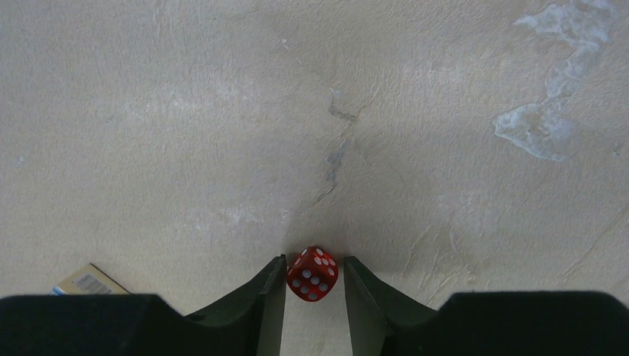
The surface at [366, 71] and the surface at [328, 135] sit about 2.9 cm from each other.
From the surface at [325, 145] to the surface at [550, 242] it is 10.8 cm.
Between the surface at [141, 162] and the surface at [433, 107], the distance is 13.0 cm.
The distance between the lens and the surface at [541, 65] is 11.9 cm.
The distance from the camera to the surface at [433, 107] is 12.8 cm.
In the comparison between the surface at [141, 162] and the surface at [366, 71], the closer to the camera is the surface at [366, 71].
